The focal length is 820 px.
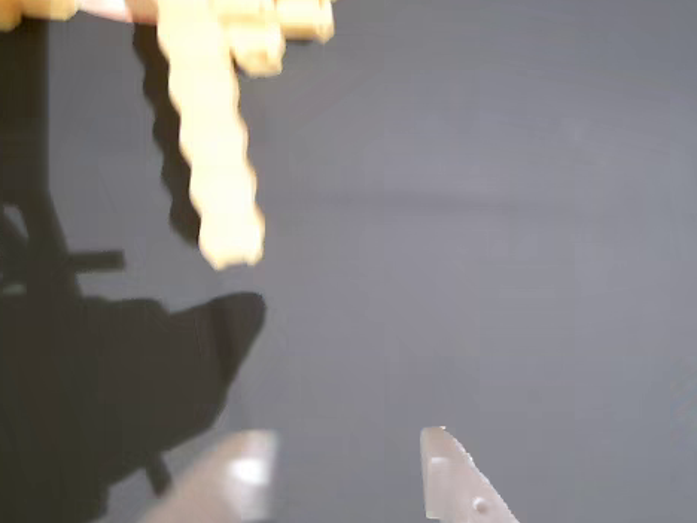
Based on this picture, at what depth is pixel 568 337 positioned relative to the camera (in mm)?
190

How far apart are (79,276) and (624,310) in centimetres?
13.2

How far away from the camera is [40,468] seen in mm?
188

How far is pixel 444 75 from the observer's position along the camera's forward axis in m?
0.182

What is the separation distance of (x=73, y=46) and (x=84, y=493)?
110 millimetres

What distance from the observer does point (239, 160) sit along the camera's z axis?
0.540 feet

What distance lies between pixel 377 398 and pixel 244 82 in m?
0.079

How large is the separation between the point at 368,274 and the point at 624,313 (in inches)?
2.49

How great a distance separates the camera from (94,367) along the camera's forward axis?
0.185 metres

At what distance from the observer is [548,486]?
19.4 cm

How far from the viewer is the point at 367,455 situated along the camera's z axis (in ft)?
0.627

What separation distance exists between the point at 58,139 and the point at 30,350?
5.2 cm

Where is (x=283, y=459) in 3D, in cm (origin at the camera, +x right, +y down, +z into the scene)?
(-1.6, 4.7, 19.0)

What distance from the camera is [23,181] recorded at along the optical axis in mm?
180

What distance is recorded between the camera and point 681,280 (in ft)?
0.624

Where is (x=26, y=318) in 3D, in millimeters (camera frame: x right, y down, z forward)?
(-80, 14, 183)

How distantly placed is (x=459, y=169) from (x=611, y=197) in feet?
0.123

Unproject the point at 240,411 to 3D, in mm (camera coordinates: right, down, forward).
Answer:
(-26, 35, 188)
